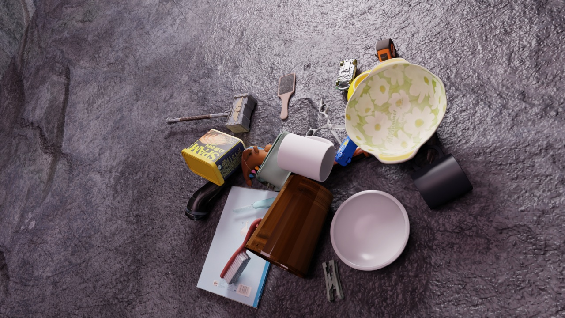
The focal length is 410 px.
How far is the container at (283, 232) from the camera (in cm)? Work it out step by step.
Opposite edges: (315, 181), (273, 264)
Actual span across the line of sight ≈ 18.4 cm
Span in the image = sqrt((315 - 273)^2 + (264 - 181)^2) = 93 px
Depth = focal length * actual span / span in the image = 410 * 18.4 / 93 = 81.1 cm
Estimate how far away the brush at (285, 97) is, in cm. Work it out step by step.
Opposite edges: (288, 74), (283, 120)
Actual span across the line of sight ≈ 11.8 cm
Span in the image = sqrt((288 - 283)^2 + (120 - 74)^2) = 46 px
Depth = focal length * actual span / span in the image = 410 * 11.8 / 46 = 105.2 cm
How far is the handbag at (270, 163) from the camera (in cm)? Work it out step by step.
Opposite edges: (290, 133), (262, 183)
Actual span across the line of sight ≈ 12.7 cm
Span in the image = sqrt((290 - 262)^2 + (183 - 133)^2) = 57 px
Depth = focal length * actual span / span in the image = 410 * 12.7 / 57 = 91.4 cm
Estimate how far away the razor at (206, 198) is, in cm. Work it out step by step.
Opposite edges: (213, 183), (190, 219)
Actual span across the line of sight ≈ 10.6 cm
Span in the image = sqrt((213 - 190)^2 + (219 - 183)^2) = 43 px
Depth = focal length * actual span / span in the image = 410 * 10.6 / 43 = 101.1 cm
